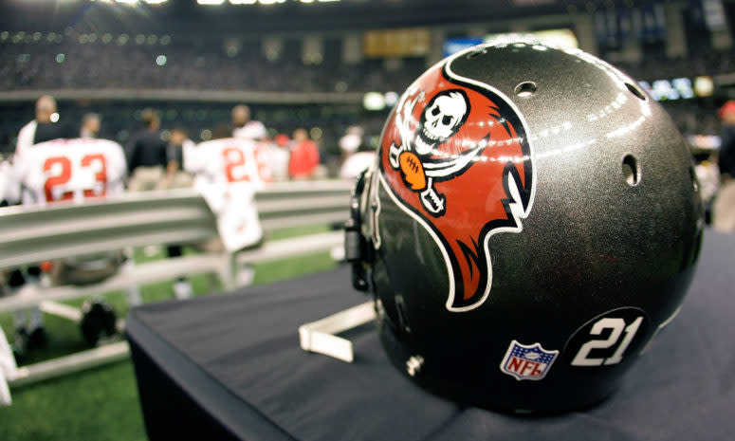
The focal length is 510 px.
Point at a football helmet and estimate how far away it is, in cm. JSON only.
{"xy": [525, 227], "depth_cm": 33.9}
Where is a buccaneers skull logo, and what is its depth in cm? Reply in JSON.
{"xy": [459, 173], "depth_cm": 35.4}
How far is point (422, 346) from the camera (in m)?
0.395
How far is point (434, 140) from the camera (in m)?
0.370
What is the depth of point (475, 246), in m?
0.351
